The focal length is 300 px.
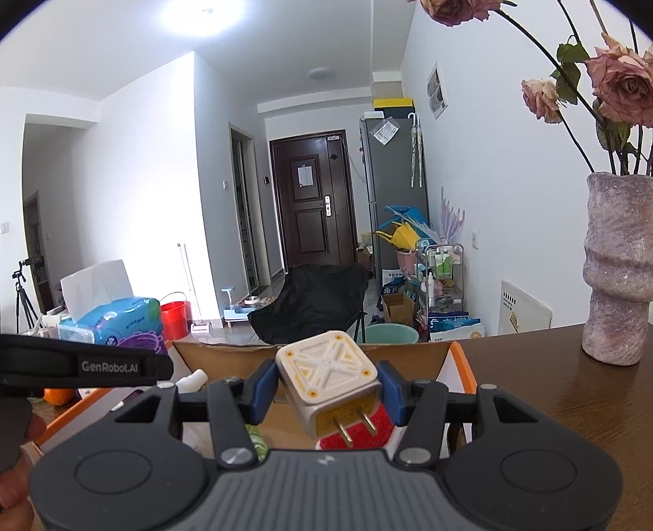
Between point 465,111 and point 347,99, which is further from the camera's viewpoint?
point 347,99

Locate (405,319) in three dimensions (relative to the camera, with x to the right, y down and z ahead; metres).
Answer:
(0.537, 0.169, 2.057)

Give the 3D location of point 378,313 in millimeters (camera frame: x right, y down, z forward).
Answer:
(410, 158, 2477)

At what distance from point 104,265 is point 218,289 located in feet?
8.109

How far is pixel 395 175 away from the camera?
263.1 centimetres

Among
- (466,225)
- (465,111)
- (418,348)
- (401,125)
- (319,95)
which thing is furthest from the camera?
(319,95)

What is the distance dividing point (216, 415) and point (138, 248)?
10.235ft

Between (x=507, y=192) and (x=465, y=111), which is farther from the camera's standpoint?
(x=465, y=111)

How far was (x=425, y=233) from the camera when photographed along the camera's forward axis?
2.129 metres

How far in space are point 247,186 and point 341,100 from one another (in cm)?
187.4

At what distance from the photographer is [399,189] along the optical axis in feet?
8.757

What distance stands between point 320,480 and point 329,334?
0.100m

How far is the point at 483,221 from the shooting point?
54.59 inches

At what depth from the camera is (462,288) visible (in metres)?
1.783

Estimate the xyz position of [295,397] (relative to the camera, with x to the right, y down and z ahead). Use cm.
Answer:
(-1.4, 4.3, 12.1)

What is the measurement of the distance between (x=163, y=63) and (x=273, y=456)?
342.4cm

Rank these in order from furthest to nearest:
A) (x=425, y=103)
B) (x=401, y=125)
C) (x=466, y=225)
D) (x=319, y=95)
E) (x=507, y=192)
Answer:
(x=319, y=95)
(x=401, y=125)
(x=425, y=103)
(x=466, y=225)
(x=507, y=192)

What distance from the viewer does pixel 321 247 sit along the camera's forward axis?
4604 mm

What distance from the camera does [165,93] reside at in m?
2.117

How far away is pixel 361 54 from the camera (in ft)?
8.398

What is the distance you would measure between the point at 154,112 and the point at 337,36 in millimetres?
1931

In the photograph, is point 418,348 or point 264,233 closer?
point 418,348

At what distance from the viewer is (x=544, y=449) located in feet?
0.160
